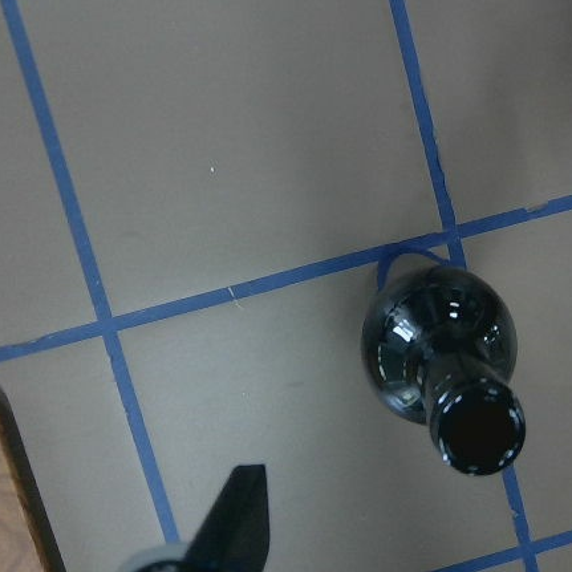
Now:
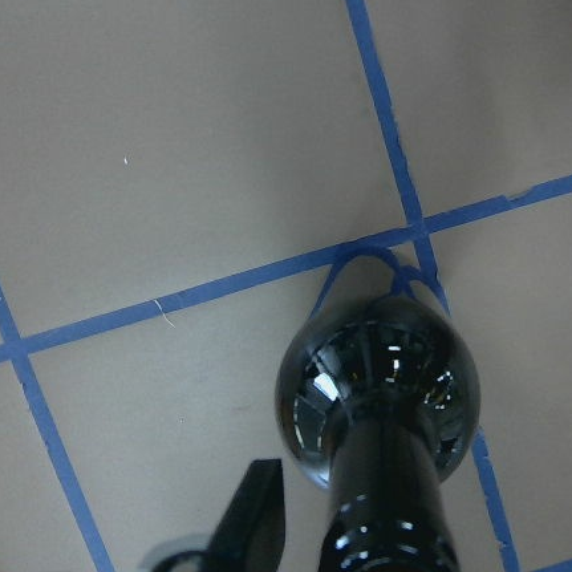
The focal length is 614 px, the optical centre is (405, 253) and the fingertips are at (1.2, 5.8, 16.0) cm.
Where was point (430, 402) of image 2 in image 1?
[486, 340]
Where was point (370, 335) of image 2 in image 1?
[434, 294]
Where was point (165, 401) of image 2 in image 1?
[231, 375]
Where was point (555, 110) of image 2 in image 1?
[568, 139]
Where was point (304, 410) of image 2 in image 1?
[386, 352]
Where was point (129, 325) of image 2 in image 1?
[206, 308]
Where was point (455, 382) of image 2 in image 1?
[500, 337]
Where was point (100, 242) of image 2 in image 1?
[185, 237]
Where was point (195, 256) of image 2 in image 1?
[265, 251]
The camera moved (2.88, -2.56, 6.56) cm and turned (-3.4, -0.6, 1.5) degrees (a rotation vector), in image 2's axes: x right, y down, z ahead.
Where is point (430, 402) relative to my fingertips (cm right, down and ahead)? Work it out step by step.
In image 1: (486, 340)
Lens distortion: small
Without the rotation = (486, 340) rotated by (3.4, 0.6, -1.5) degrees = (494, 301)
Disparity in y = 301 - 402 = -101 px
Pixels from centre = 301 - 253 = 48 px
Depth = (focal length * move down - pixels from centre * move ahead) / disparity = (614 * (-2.56) - 48 * 6.56) / (-101) = (-1571.84 - 314.88) / (-101) = -1886.72 / (-101) = 18.7 cm
Right of the camera = (x - centre x) * depth / focal length = (430 - 405) * 18.7 / 614 = 0.8 cm
Down from the camera = (y - centre y) * depth / focal length = (402 - 253) * 18.7 / 614 = 4.5 cm
Offset = (right, down, depth) - fingertips = (0.8, 4.5, 18.7) - (1.2, 5.8, 16.0) = (-0.4, -1.3, 2.7) cm
Between the fingers? no
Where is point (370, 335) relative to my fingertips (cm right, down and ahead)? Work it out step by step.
In image 1: (434, 294)
Lens distortion: small
Without the rotation = (434, 294) rotated by (3.4, 0.6, -1.5) degrees = (441, 257)
Disparity in y = 257 - 335 = -78 px
Pixels from centre = 257 - 253 = 4 px
Depth = (focal length * move down - pixels from centre * move ahead) / disparity = (614 * (-2.56) - 4 * 6.56) / (-78) = (-1571.84 - 26.24) / (-78) = -1598.08 / (-78) = 20.5 cm
Right of the camera = (x - centre x) * depth / focal length = (370 - 405) * 20.5 / 614 = -1.2 cm
Down from the camera = (y - centre y) * depth / focal length = (335 - 253) * 20.5 / 614 = 2.7 cm
Offset = (right, down, depth) - fingertips = (-1.2, 2.7, 20.5) - (1.2, 5.8, 16.0) = (-2.4, -3.1, 4.5) cm
Between the fingers? no
